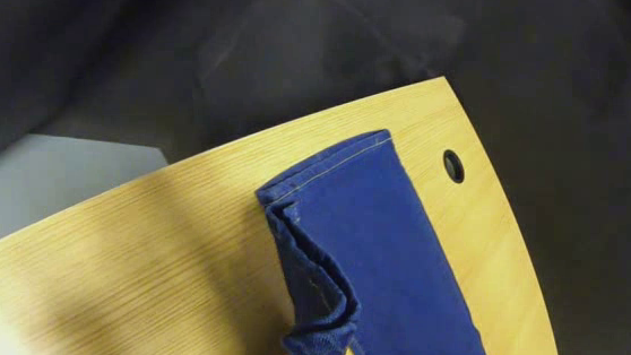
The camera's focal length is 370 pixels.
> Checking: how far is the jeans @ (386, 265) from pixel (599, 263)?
around 0.473 m
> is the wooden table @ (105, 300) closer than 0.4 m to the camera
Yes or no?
yes
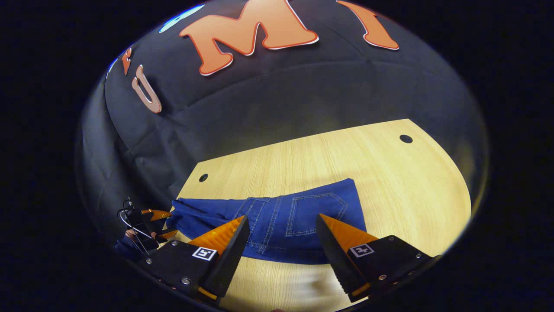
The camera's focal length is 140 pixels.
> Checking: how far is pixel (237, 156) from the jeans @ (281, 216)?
around 0.420 m
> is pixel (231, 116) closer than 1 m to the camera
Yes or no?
yes
